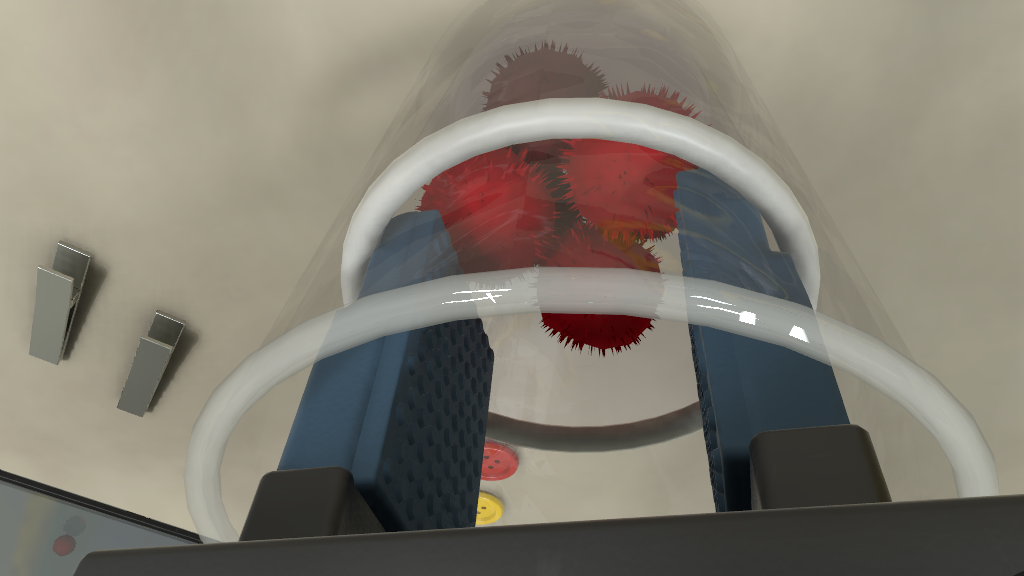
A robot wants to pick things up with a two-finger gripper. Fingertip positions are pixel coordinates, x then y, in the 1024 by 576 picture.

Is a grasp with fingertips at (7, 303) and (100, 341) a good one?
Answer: Yes

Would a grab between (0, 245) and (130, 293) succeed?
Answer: Yes

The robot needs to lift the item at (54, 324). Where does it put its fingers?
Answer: [[1, 286], [112, 331]]

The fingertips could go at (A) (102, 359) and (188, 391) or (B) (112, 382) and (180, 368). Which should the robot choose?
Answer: A

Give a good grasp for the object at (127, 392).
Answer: [[98, 349], [198, 387]]

